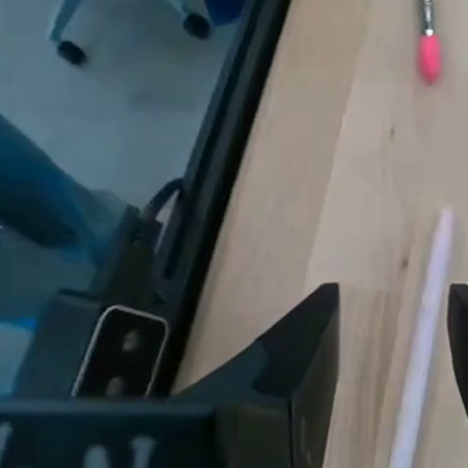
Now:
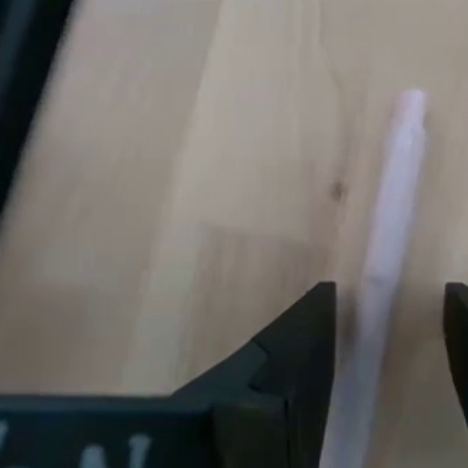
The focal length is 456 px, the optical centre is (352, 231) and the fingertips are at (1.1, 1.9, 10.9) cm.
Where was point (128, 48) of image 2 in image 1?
[281, 180]
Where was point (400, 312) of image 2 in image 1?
[439, 333]
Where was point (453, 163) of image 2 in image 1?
out of view
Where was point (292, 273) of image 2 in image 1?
[379, 310]
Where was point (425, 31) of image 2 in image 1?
[452, 172]
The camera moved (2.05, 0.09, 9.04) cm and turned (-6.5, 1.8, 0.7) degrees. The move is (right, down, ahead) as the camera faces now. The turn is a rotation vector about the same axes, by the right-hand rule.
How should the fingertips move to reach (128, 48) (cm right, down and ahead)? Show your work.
Match in image 1: (281, 180)
Lens distortion: small
Corrected for the turn = (281, 180) rotated by (6.5, -1.8, -0.7) degrees = (264, 127)
Parallax in x = 264 - 128 = 136 px
Pixels from centre = 264 - 352 = -88 px
Depth = (focal length * move right - pixels from centre * move ahead) / parallax = (456 * 2.05 - (-88) * 9.04) / 136 = (934.8 - (-795.52)) / 136 = 1730.32 / 136 = 12.7 cm
Right of the camera = (x - centre x) * depth / focal length = (128 - 352) * 12.7 / 456 = -6.2 cm
Down from the camera = (y - centre y) * depth / focal length = (48 - 231) * 12.7 / 456 = -5.1 cm
Offset = (right, down, depth) - fingertips = (-6.2, -5.1, 12.7) - (1.1, 1.9, 10.9) = (-7.3, -7.0, 1.8) cm
Between the fingers? no
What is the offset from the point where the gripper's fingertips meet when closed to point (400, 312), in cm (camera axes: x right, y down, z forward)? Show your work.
Match in image 1: (439, 333)
Lens distortion: small
Corrected for the turn = (439, 333) rotated by (6.5, -1.8, -0.7) degrees = (424, 278)
Parallax in y = 278 - 312 = -34 px
Pixels from centre = 278 - 231 = 47 px
Depth = (focal length * move down - pixels from centre * move ahead) / parallax = (456 * 0.09 - 47 * 9.04) / (-34) = (41.04 - 424.88) / (-34) = -383.84 / (-34) = 11.3 cm
Right of the camera = (x - centre x) * depth / focal length = (400 - 352) * 11.3 / 456 = 1.2 cm
Down from the camera = (y - centre y) * depth / focal length = (312 - 231) * 11.3 / 456 = 2.0 cm
Offset = (right, down, depth) - fingertips = (1.2, 2.0, 11.3) - (1.1, 1.9, 10.9) = (0.1, 0.1, 0.4) cm
Between the fingers? yes
